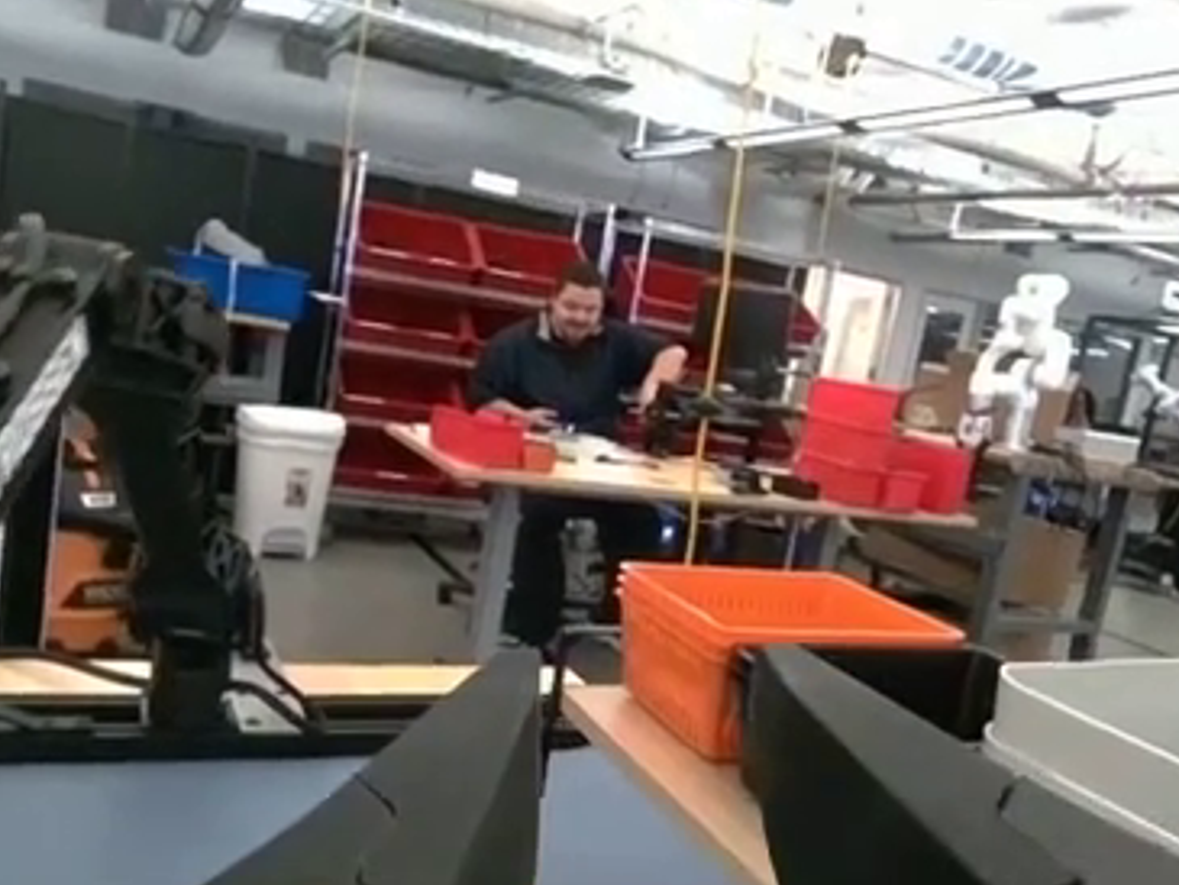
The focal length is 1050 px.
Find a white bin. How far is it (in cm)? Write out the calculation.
Position in the image: (289, 437)
Edges: (282, 549), (291, 407)
Size in the image = √((291 - 282)² + (549 - 407)²) = 142 px
Actual size ≈ 52.9 cm
Depth = focal length · actual size / size in the image = 1050 · 52.9 / 142 = 391.2 cm
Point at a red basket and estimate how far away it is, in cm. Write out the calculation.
Position in the image: (418, 243)
Edges: (356, 233), (476, 255)
Size in the image = √((476 - 356)² + (255 - 233)²) = 122 px
Actual size ≈ 47.3 cm
Depth = focal length · actual size / size in the image = 1050 · 47.3 / 122 = 407.1 cm
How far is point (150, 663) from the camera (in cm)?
76.7
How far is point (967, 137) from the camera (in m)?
4.616
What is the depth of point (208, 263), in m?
3.866
